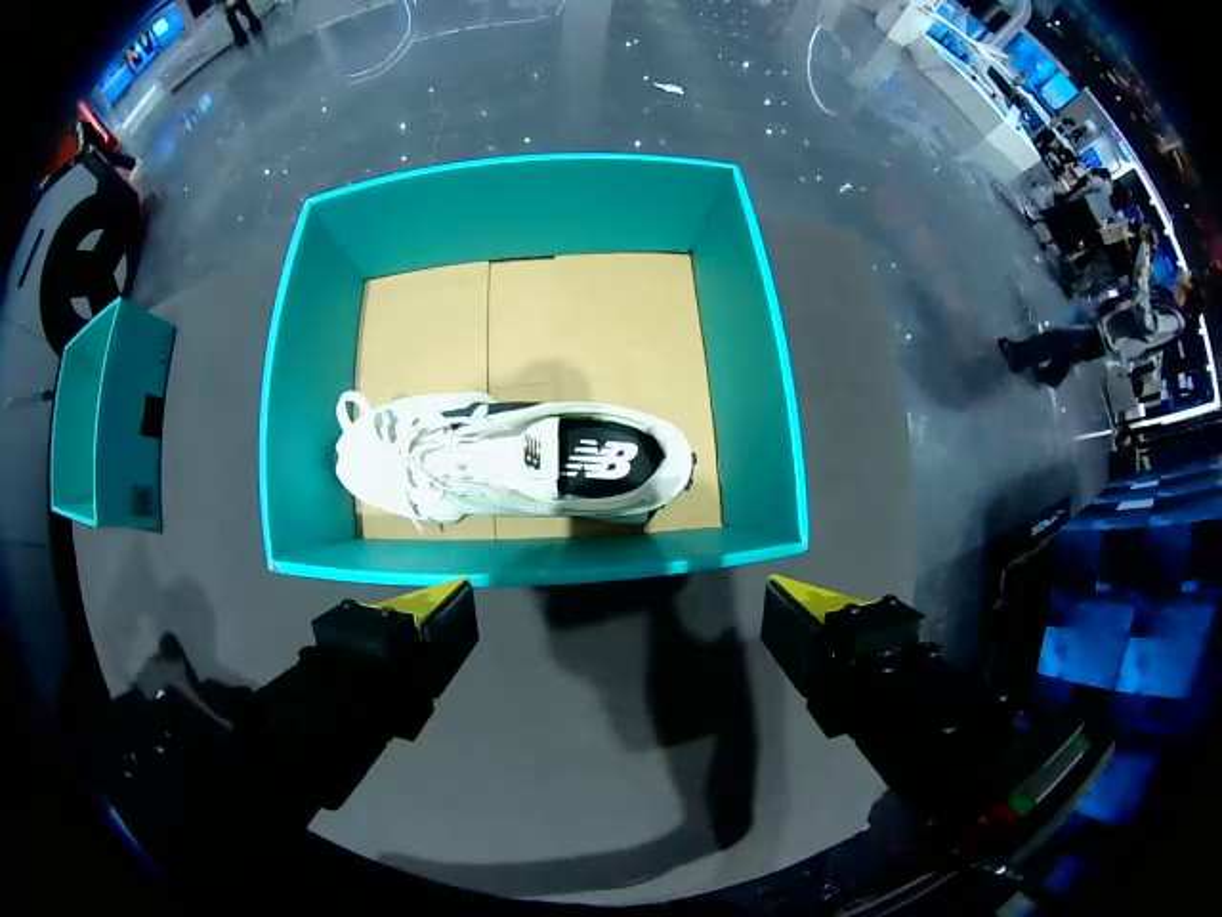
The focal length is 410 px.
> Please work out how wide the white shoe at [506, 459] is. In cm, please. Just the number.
7.6
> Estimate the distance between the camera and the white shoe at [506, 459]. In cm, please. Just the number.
25.4
